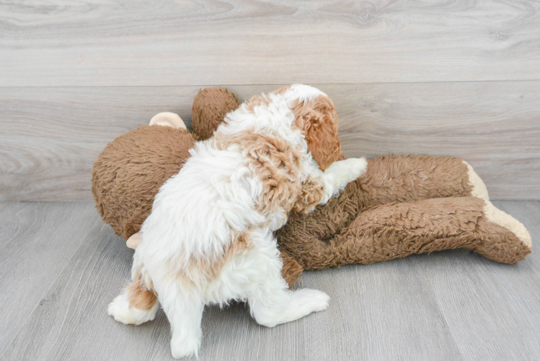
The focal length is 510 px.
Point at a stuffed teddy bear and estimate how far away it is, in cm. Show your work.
Position in the image: (333, 226)
Endpoints: (95, 163), (528, 236)
Apparent size = √((528 − 95)² + (236 − 163)²) = 439 px
Actual size ≈ 58.0 cm
Depth = focal length × actual size / apparent size = 510 × 58.0 / 439 = 67.4 cm
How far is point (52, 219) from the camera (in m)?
0.833
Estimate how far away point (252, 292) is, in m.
0.578
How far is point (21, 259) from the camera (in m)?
0.736
